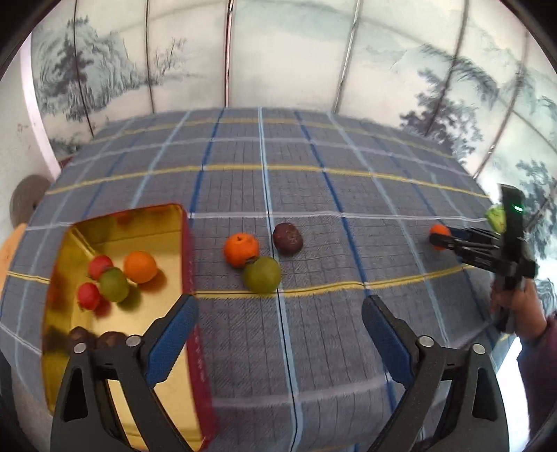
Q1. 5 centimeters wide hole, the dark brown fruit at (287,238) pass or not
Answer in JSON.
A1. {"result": true}

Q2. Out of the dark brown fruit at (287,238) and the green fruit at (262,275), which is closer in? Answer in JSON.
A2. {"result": "green fruit"}

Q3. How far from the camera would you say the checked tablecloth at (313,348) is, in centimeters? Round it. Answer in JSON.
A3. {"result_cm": 18}

